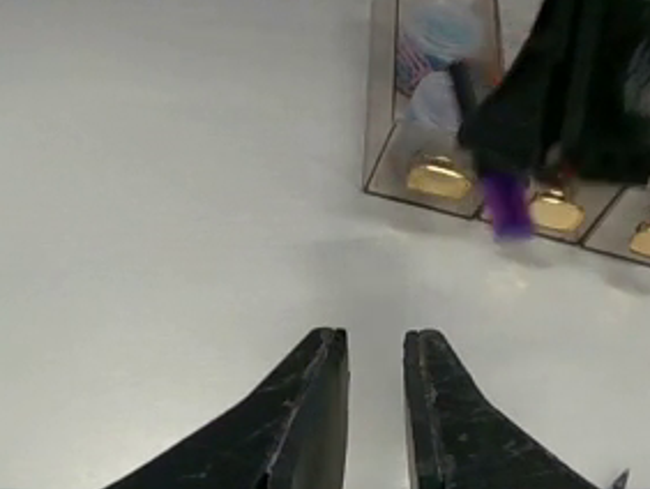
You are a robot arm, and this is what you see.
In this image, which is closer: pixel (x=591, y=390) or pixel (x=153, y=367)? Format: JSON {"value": "pixel (x=153, y=367)"}
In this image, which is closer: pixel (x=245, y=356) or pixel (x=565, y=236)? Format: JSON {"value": "pixel (x=245, y=356)"}
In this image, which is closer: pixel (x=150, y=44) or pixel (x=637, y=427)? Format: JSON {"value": "pixel (x=637, y=427)"}
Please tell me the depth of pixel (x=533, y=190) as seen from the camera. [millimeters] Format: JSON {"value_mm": 565}
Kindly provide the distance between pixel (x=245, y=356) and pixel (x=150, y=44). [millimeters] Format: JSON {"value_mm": 243}
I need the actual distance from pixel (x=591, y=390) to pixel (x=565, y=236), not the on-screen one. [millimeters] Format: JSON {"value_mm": 117}
